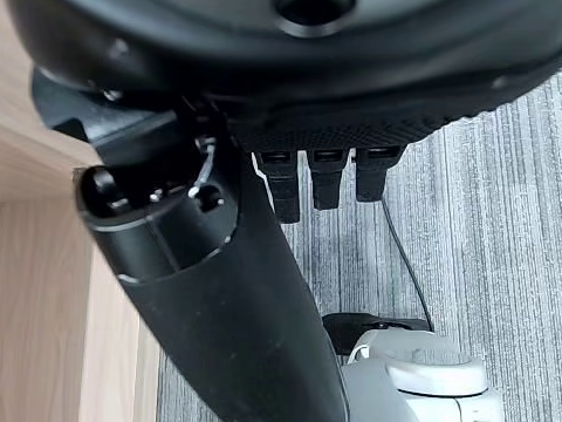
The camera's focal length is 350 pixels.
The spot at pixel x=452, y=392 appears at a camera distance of 9 in.
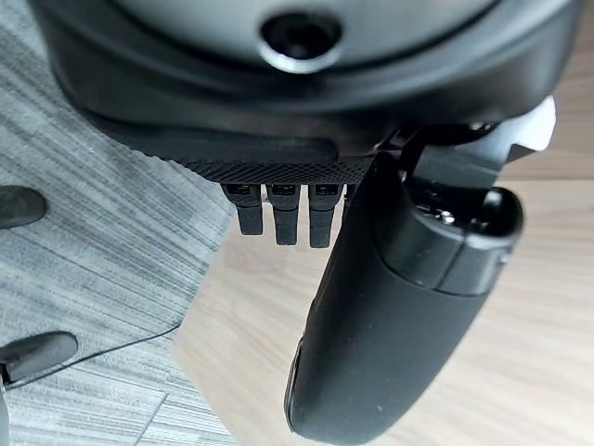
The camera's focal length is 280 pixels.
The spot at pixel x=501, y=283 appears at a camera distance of 10 in.
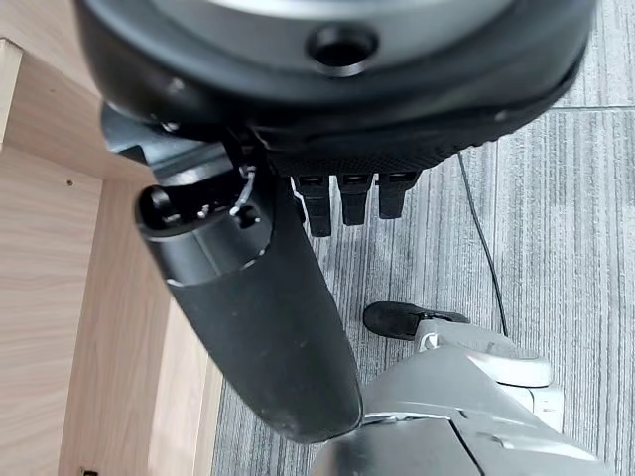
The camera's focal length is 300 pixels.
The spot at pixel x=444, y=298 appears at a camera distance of 22 in.
